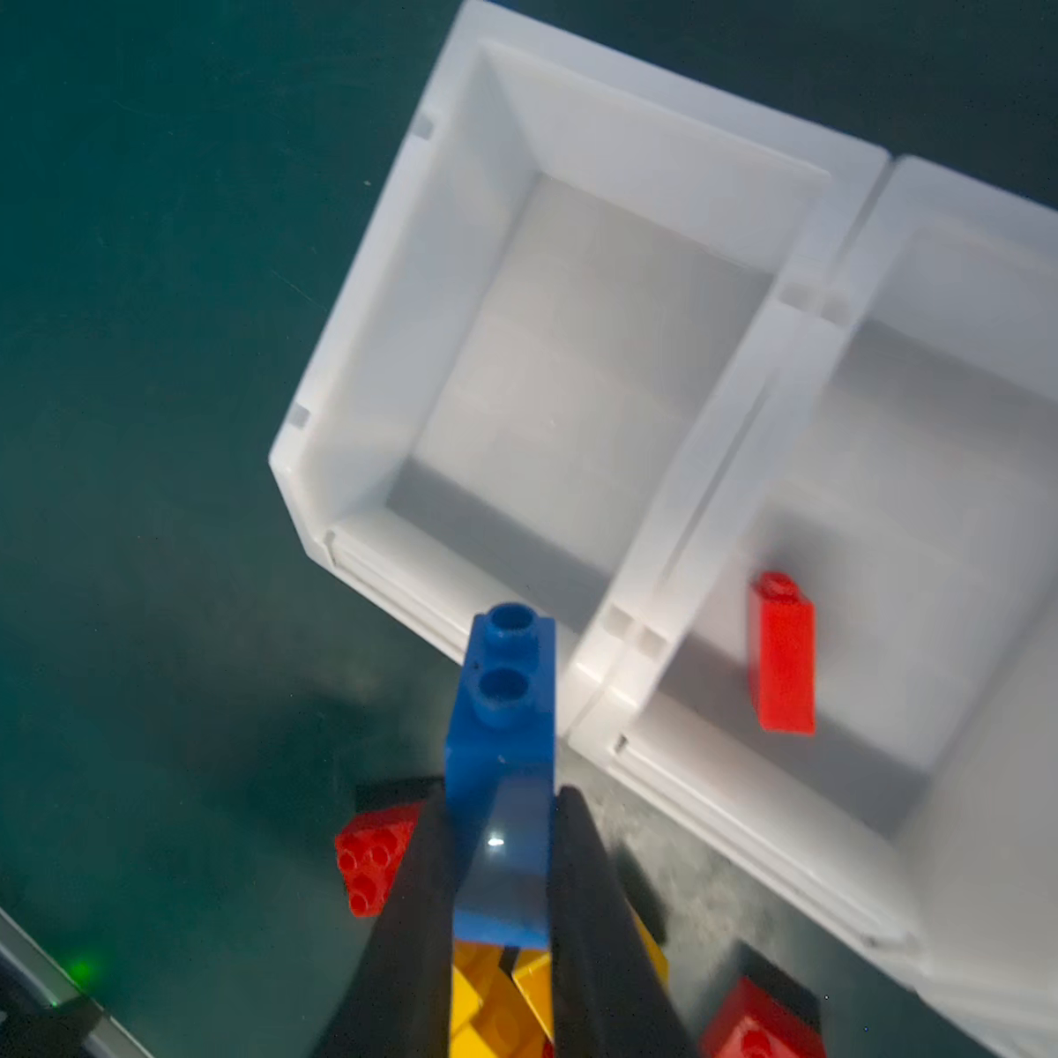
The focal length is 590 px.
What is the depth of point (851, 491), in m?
0.209
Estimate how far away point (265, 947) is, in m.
0.290
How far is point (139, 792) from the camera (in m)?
0.311
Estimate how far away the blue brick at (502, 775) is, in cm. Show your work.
Actual size ≈ 1.5 cm
Opposite edges: (444, 773), (553, 777)
Apparent size = √((553 − 444)² + (777 − 773)²) = 109 px
Distance from the camera = focal length × actual size ÷ apparent size = 590 × 1.5 ÷ 109 = 8.1 cm
